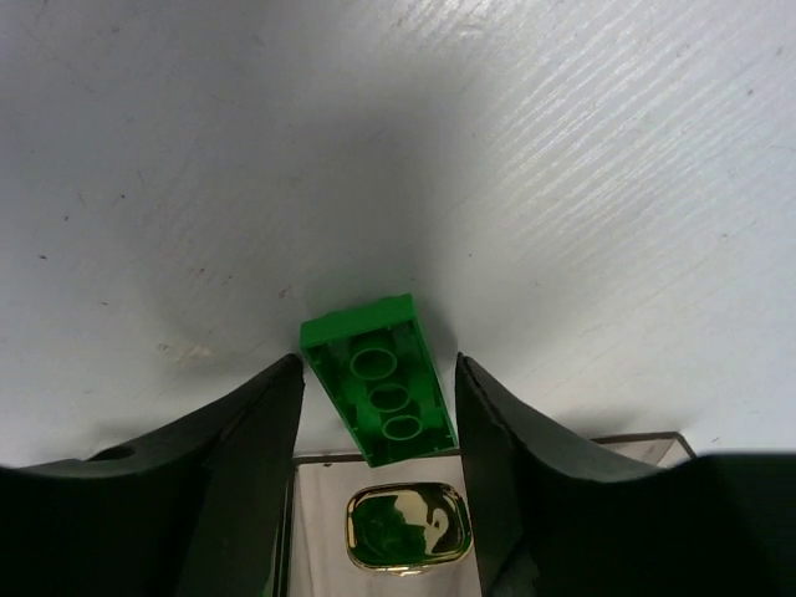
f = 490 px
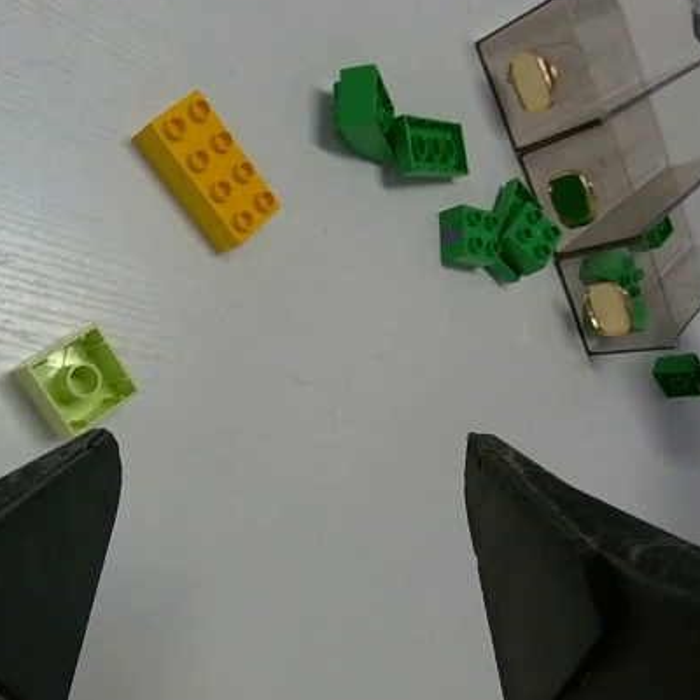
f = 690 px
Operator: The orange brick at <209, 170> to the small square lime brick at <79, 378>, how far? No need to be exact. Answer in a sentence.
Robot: It's about 4 in.
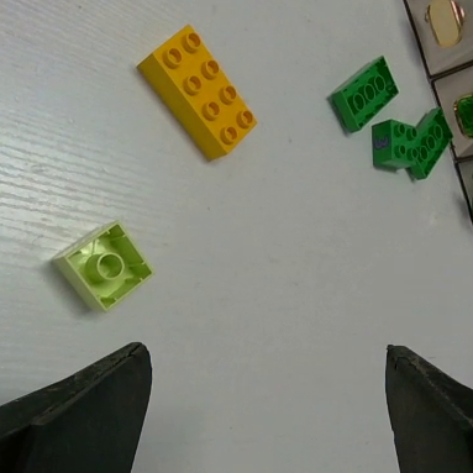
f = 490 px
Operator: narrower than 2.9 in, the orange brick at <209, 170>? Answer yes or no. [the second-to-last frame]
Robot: Yes.
